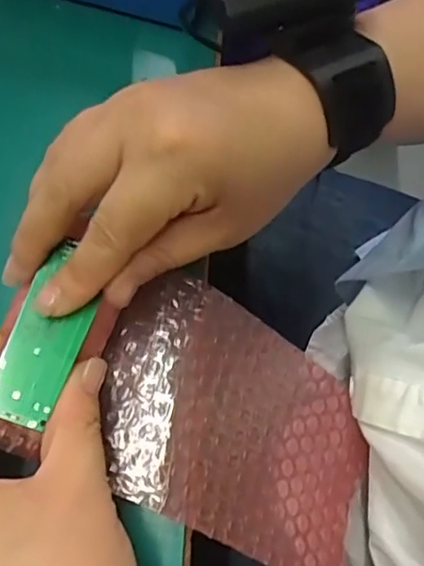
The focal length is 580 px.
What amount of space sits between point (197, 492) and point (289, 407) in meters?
0.07

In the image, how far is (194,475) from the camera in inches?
9.81

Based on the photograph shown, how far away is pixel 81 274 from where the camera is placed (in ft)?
0.72

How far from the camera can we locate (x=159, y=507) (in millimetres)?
236

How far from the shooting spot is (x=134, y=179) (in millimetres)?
208

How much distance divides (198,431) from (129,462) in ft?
0.11

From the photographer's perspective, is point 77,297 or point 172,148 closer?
point 172,148

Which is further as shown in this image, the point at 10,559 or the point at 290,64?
the point at 290,64

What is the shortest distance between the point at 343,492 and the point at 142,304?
14.9 cm

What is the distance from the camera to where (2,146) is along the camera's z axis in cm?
37.5

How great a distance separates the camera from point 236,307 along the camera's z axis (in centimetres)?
28.0

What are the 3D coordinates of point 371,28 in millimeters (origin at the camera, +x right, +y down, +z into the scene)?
(77, -123, 278)

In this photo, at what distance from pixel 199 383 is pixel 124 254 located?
0.248 ft

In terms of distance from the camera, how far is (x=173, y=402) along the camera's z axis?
25.2cm

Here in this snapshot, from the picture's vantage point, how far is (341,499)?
0.31 meters

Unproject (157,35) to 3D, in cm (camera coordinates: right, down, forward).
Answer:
(-3.1, -14.0, 32.7)

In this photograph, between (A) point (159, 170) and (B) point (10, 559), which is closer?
(B) point (10, 559)

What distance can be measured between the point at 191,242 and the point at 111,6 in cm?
17.7

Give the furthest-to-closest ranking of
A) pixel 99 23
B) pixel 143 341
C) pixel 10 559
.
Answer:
pixel 99 23
pixel 143 341
pixel 10 559

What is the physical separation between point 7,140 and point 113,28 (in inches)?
3.95

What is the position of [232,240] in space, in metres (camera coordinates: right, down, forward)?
(0.009, -0.017, 0.239)

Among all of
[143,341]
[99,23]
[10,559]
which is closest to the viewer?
[10,559]

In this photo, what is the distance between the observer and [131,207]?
0.21 m
